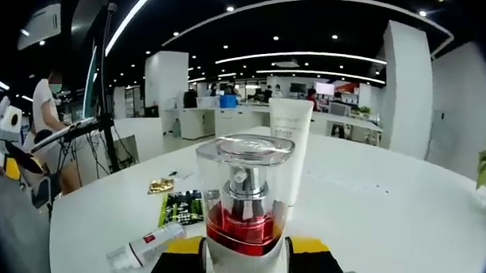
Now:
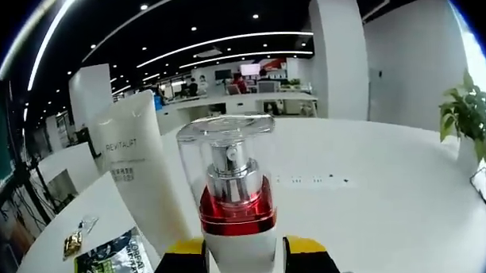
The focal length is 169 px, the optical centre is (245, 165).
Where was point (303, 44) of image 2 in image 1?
[377, 73]
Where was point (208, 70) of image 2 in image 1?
[284, 80]
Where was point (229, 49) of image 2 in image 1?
[306, 64]
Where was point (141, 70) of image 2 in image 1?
[219, 66]
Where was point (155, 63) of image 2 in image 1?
[233, 63]
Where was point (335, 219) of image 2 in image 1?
[373, 210]
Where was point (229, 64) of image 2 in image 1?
[304, 79]
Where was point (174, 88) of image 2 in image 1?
[247, 90]
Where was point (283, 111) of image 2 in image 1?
[349, 137]
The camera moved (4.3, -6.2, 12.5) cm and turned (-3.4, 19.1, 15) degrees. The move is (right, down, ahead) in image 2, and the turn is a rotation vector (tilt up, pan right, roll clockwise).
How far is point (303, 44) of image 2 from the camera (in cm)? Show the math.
Match in image 1: (377, 73)
Lens distortion: too large to triangulate
Depth ≈ 453.8 cm
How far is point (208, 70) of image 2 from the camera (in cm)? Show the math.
Match in image 1: (284, 80)
Lens distortion: too large to triangulate
Depth ≈ 508.9 cm
